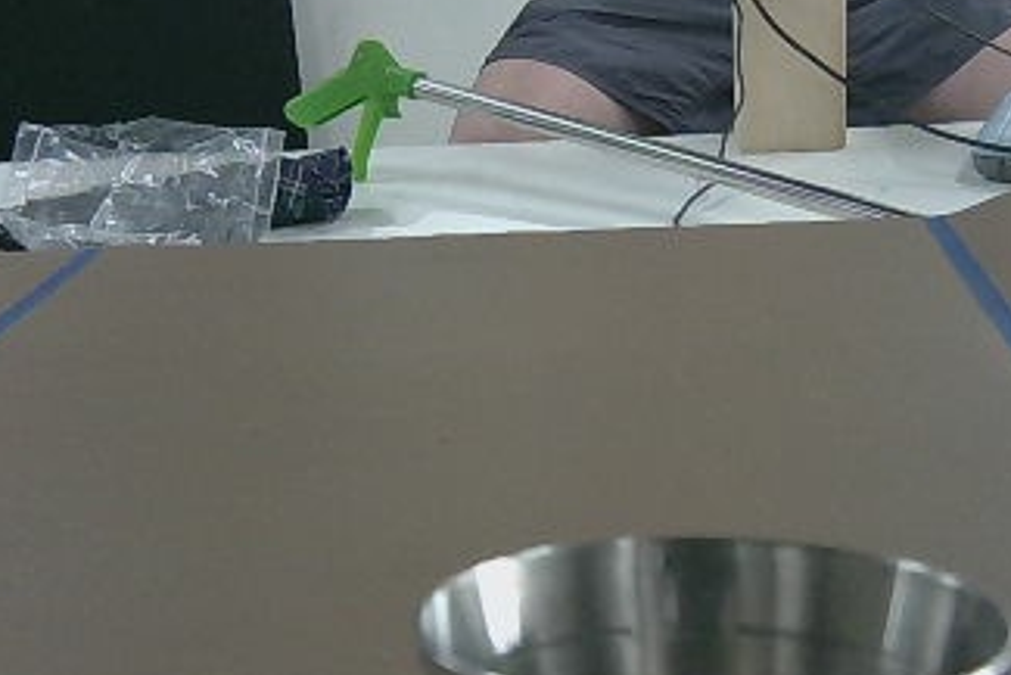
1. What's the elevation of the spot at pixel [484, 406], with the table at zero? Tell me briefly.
Measured up from the table, the spot at pixel [484, 406] is at 0.0 inches.
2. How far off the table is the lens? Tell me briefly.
The lens's height over the table is 7.3 inches.
